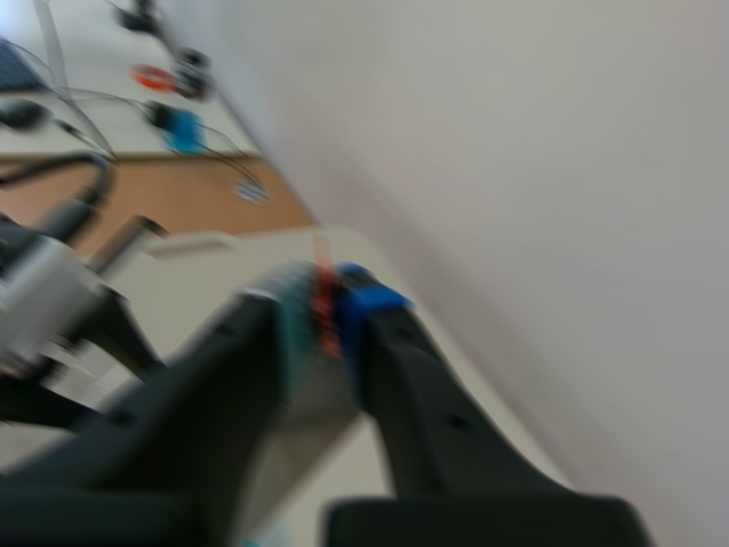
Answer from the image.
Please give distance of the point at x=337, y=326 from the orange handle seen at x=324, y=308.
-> 0.007 metres
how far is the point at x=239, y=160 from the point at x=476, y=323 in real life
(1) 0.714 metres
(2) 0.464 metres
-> 1
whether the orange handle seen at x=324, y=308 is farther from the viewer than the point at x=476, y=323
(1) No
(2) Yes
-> 1
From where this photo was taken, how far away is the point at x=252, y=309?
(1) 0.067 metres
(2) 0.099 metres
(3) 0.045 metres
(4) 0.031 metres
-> 2
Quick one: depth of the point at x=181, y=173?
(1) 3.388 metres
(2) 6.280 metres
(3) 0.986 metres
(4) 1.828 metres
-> 3
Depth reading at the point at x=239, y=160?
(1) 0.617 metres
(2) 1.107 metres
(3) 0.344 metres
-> 2
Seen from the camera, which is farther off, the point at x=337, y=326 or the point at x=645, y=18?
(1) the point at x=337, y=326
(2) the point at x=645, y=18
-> 2
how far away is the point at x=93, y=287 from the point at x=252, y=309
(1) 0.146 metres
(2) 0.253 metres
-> 1
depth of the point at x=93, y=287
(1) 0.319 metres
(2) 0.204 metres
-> 2
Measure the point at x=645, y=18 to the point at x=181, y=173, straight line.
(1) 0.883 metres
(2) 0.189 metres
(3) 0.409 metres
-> 1
